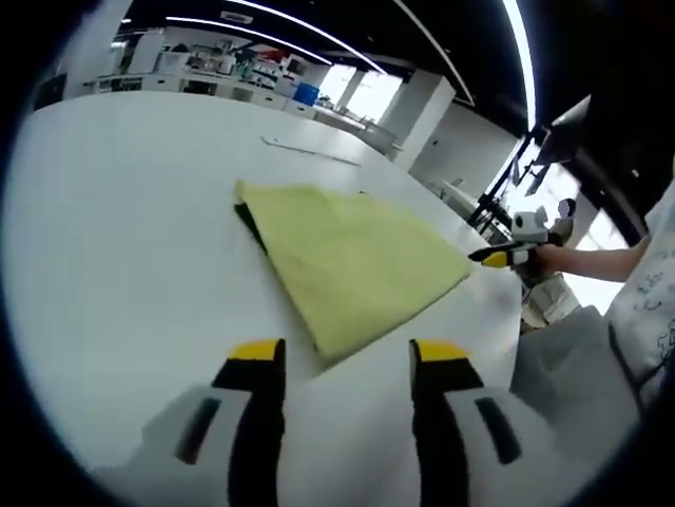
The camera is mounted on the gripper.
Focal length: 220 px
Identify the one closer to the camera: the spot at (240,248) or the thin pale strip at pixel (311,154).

the spot at (240,248)

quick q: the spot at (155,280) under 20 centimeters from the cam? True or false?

true

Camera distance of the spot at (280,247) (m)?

approximately 0.186 meters

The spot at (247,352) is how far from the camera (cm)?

approximately 8.8 centimeters

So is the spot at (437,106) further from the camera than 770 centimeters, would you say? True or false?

false

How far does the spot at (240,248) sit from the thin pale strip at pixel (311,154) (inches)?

approximately 14.4 inches

